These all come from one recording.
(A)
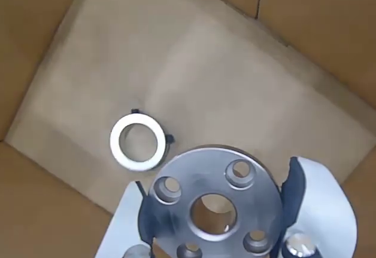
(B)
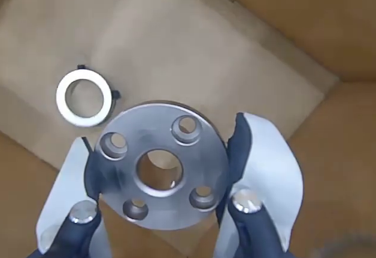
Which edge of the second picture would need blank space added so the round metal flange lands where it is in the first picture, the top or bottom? Top
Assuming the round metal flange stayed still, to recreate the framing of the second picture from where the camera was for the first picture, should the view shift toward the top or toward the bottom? Toward the bottom
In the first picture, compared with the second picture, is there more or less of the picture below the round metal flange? Less
